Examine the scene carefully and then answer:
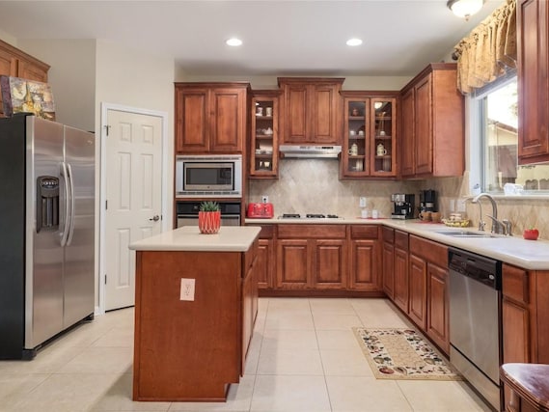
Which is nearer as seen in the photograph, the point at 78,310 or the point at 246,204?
the point at 78,310

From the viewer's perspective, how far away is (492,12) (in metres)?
3.04

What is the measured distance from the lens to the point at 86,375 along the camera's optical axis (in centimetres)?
238

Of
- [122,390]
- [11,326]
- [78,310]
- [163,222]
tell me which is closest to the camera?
[122,390]

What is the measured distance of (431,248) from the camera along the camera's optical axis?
9.02ft

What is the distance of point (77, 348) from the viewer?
2.83 metres

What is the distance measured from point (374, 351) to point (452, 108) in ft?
7.90

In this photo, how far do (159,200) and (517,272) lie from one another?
3447 mm

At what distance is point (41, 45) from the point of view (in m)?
3.80

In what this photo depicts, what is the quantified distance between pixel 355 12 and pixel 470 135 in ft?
5.20

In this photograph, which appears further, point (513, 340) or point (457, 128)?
point (457, 128)

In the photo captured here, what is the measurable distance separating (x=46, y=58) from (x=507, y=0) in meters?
4.19

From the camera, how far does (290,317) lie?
11.7ft

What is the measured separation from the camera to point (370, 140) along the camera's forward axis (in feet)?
14.9

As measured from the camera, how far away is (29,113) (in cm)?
279

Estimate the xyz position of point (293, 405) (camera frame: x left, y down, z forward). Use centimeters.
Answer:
(-11, 110, 203)

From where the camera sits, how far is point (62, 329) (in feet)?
9.81

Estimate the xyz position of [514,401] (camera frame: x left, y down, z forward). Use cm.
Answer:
(-75, 61, 115)

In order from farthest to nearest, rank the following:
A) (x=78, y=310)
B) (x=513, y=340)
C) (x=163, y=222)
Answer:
(x=163, y=222)
(x=78, y=310)
(x=513, y=340)

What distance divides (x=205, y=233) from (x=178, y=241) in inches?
18.1

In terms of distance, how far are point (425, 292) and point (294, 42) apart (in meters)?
2.70

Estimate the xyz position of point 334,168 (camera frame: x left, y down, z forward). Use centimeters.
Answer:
(-80, -50, 487)

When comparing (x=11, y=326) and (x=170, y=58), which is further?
(x=170, y=58)
